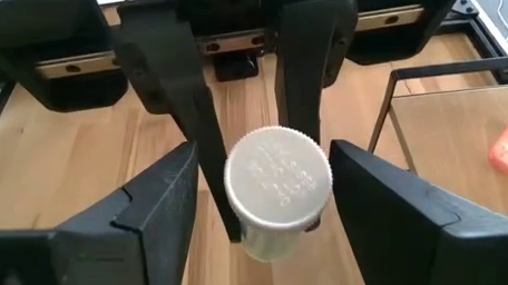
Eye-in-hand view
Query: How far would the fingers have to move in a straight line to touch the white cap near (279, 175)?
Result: Around 0.023 m
